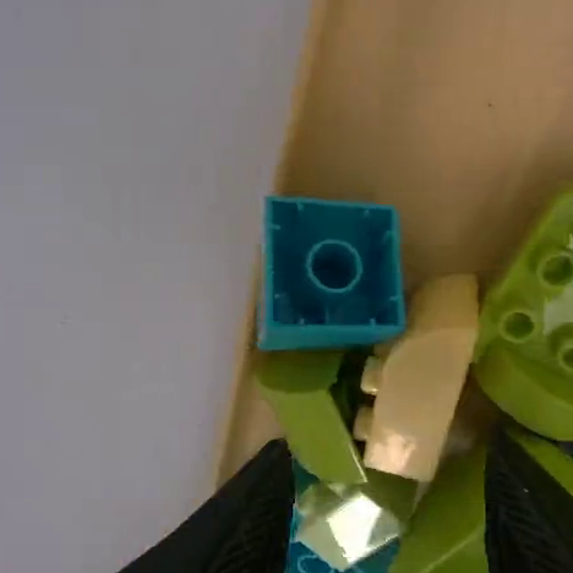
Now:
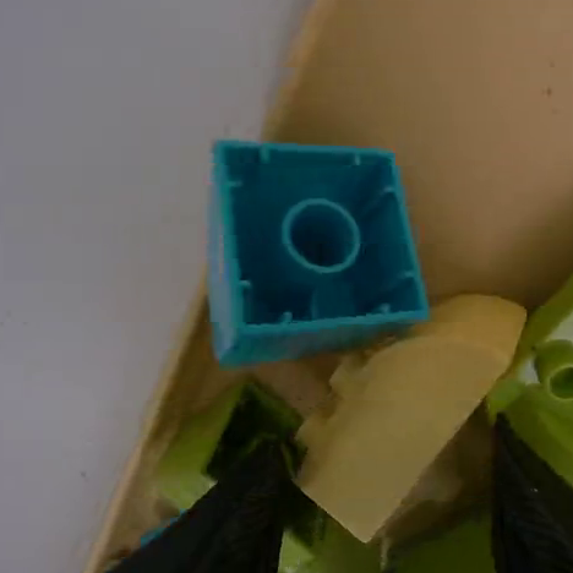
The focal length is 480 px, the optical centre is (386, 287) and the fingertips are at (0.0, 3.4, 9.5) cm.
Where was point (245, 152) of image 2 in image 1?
[285, 204]
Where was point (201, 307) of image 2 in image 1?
[254, 304]
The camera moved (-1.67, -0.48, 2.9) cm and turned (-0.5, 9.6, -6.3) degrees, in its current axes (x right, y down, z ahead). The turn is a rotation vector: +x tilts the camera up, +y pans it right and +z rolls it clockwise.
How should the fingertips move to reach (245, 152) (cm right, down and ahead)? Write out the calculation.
Match in image 1: (285, 204)
Lens distortion: small
Without the rotation = (285, 204) rotated by (0.5, -9.6, 6.3) degrees = (208, 180)
Parallax in x = 208 − 245 = -37 px
Pixels from centre = 208 − 386 = -178 px
Depth = (focal length × move right − pixels from centre × move ahead) ÷ parallax = (480 × (-1.67) − (-178) × 2.9) ÷ (-37) = (-801.6 − (-516.2)) ÷ (-37) = -285.4 ÷ (-37) = 7.7 cm
Right of the camera = (x − centre x) × depth ÷ focal length = (245 − 386) × 7.7 ÷ 480 = -2.3 cm
Down from the camera = (y − centre y) × depth ÷ focal length = (152 − 287) × 7.7 ÷ 480 = -2.2 cm
From the fingertips = (right, down, depth) − fingertips = (-2.3, -2.2, 7.7) − (0.0, 3.4, 9.5) = (-2.3, -5.6, -1.8) cm
Between the fingers? no
